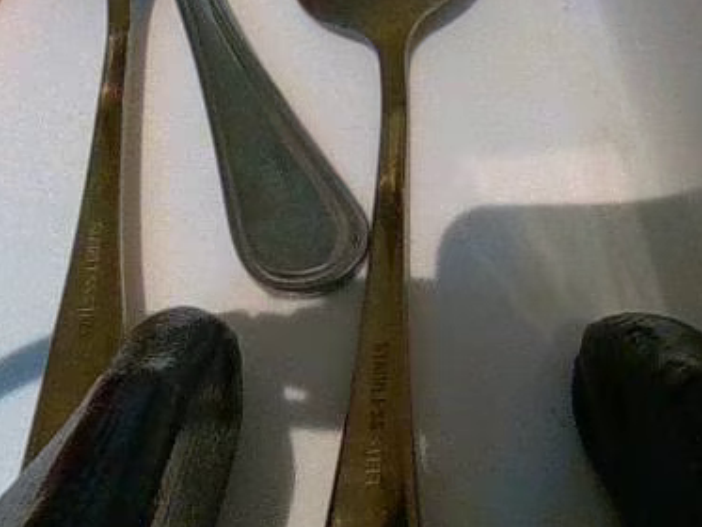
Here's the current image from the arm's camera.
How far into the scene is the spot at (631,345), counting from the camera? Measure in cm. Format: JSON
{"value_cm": 9.1}
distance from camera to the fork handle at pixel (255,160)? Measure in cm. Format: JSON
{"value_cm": 12.8}
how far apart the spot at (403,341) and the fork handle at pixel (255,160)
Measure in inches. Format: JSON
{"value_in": 1.7}
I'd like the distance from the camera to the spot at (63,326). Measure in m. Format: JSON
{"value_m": 0.112}
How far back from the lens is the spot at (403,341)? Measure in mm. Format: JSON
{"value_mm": 107}
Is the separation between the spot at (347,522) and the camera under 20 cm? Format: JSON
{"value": true}
